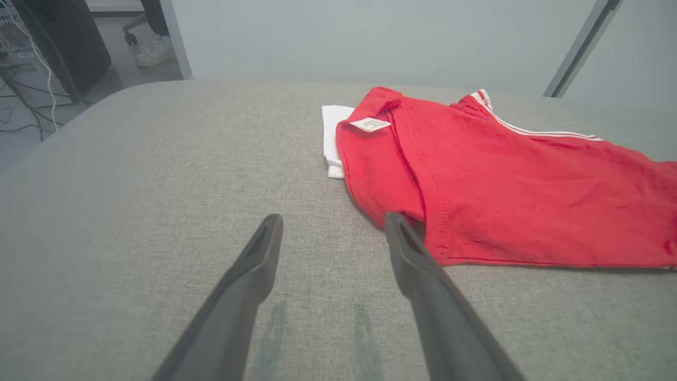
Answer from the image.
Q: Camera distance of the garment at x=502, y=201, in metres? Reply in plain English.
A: The distance between the lens and the garment at x=502, y=201 is 0.194 metres.
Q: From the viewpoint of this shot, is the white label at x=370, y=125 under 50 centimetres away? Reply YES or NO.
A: YES
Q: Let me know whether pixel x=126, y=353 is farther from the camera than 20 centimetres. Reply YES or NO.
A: NO
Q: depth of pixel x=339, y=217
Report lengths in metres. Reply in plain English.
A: Pixel x=339, y=217 is at a depth of 0.194 metres.
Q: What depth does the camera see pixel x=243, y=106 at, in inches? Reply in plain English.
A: The depth of pixel x=243, y=106 is 12.1 inches.
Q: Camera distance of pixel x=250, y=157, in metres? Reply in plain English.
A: The camera sees pixel x=250, y=157 at a depth of 0.236 metres.
